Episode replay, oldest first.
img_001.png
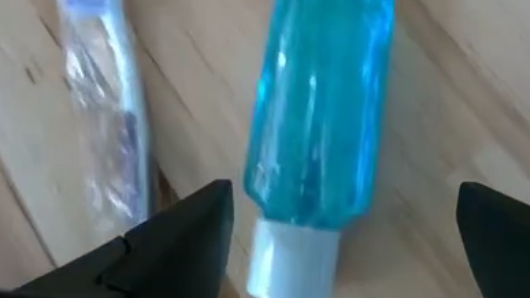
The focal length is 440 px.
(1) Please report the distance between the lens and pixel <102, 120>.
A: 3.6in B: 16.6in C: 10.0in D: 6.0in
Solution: D
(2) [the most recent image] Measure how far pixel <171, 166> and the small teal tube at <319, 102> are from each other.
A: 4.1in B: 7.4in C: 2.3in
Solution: C
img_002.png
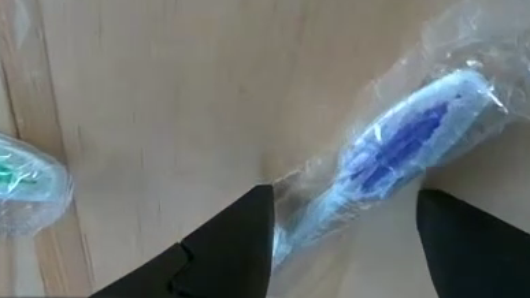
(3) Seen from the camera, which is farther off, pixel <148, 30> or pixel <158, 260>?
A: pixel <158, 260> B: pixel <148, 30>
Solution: B
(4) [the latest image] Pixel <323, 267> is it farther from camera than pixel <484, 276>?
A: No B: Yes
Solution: B
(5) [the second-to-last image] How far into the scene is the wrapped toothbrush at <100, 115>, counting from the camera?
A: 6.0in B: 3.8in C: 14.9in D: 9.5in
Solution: A
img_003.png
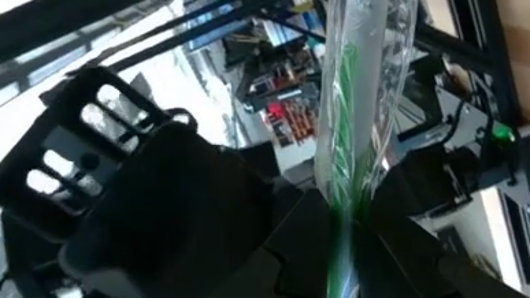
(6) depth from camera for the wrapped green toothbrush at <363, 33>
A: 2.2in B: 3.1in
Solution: B
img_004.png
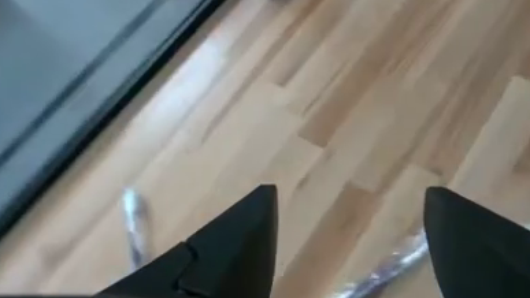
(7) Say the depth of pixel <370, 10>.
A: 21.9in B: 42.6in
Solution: A
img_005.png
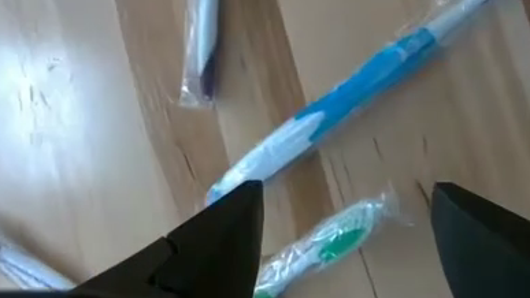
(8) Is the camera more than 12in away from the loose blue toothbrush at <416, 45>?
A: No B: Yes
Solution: A
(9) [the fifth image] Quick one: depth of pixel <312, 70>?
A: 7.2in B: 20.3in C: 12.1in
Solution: A
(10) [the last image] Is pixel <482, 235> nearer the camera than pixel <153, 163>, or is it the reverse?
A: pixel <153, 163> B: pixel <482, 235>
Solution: B
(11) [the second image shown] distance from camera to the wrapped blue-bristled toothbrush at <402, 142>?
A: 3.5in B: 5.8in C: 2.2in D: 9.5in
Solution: A
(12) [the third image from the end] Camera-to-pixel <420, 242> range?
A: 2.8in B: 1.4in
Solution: A
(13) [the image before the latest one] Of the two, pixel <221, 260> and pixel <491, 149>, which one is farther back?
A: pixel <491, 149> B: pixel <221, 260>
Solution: A
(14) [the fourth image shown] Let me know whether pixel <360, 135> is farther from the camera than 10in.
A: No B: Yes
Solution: B
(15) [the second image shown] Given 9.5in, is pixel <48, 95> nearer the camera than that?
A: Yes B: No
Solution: A
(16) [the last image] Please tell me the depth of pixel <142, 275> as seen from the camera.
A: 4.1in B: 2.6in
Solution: B
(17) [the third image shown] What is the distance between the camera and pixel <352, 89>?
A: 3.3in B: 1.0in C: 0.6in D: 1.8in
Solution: A
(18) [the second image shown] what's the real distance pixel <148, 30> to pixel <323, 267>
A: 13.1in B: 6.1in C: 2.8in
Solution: C
